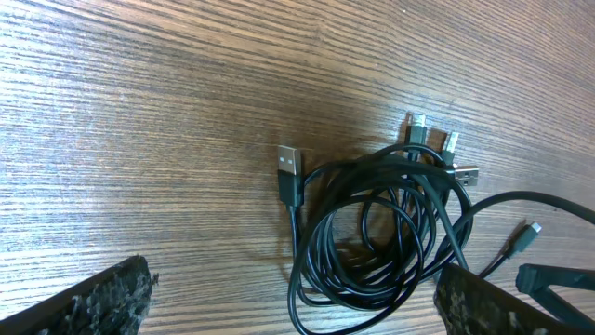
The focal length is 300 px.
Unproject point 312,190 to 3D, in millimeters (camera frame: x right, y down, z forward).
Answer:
(8, 12, 164)

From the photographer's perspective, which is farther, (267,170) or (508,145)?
(508,145)

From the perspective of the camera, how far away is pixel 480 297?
0.245 ft

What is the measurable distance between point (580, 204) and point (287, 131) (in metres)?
0.326

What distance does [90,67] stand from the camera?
0.112 meters

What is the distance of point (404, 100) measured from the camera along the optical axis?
0.580ft

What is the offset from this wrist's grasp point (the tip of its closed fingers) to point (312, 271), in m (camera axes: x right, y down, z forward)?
(0.008, 0.019, 0.060)

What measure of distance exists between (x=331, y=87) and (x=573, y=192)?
288mm

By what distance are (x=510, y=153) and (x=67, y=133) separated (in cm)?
27.8

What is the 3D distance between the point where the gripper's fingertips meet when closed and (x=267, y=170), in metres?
0.066

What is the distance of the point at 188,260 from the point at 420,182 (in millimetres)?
128

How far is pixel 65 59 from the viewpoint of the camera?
0.354ft

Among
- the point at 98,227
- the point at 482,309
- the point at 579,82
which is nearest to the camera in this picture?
the point at 482,309

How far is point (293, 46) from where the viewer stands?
0.466ft

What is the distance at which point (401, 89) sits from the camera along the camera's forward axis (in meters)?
0.174

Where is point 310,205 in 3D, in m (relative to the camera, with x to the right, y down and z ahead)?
(0.007, 0.020, 0.165)

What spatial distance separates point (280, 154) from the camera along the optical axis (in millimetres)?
151

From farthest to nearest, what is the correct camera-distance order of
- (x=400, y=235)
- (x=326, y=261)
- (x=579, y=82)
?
(x=579, y=82)
(x=400, y=235)
(x=326, y=261)

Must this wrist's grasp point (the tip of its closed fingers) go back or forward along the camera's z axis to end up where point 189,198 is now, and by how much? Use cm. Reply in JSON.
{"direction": "forward", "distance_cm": 4.3}

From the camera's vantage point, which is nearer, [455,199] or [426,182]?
[426,182]

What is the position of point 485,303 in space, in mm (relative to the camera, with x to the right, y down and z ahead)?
(46, 33, 73)

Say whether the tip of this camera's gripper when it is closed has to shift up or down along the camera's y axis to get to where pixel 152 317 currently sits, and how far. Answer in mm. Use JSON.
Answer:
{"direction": "down", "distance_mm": 38}

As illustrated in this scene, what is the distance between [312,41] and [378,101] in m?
0.051

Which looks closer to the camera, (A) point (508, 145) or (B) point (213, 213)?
(B) point (213, 213)

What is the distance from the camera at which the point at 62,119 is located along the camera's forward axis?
0.366 ft

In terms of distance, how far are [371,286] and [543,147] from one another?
196 mm

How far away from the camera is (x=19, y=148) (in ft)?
0.355
